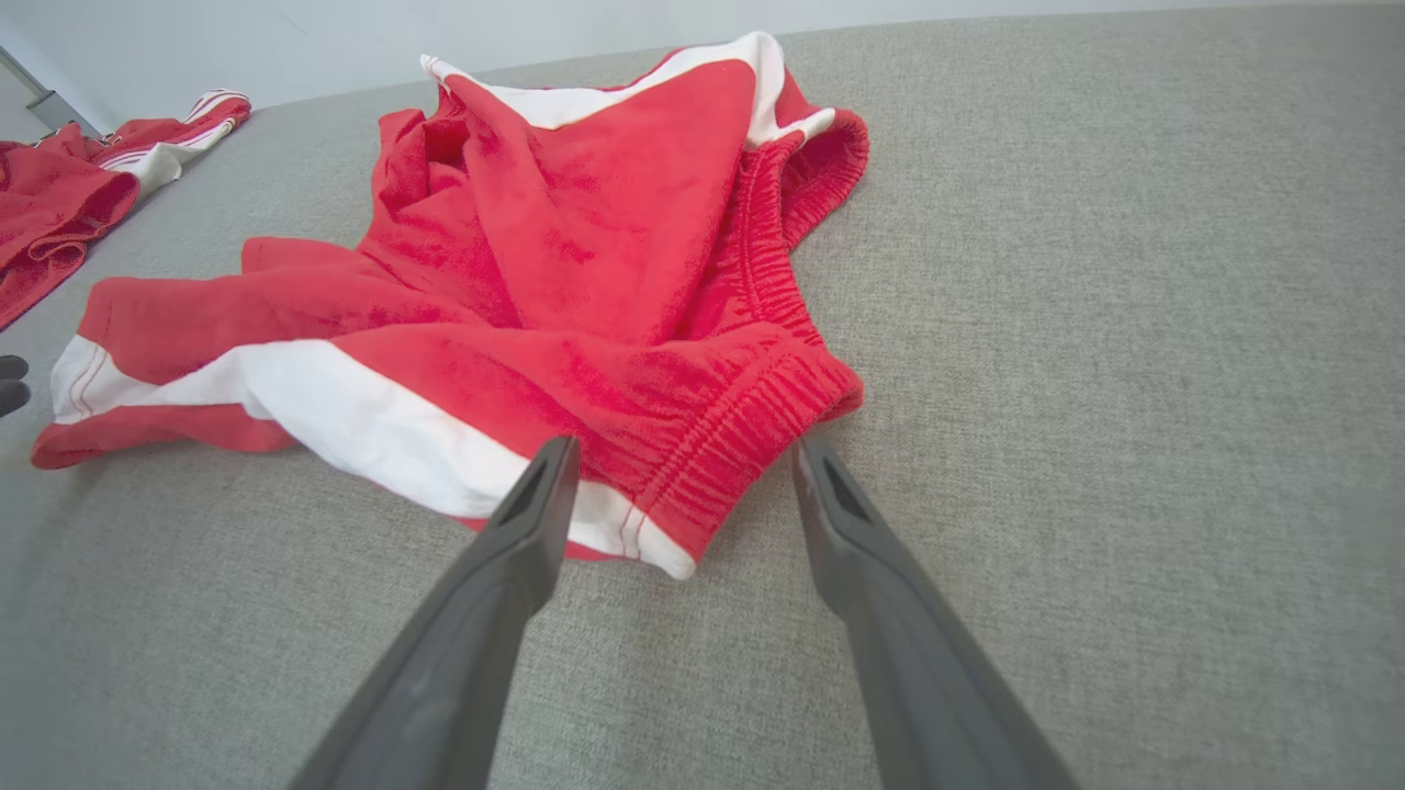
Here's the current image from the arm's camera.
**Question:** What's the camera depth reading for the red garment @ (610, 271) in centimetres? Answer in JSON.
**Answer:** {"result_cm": 17.3}

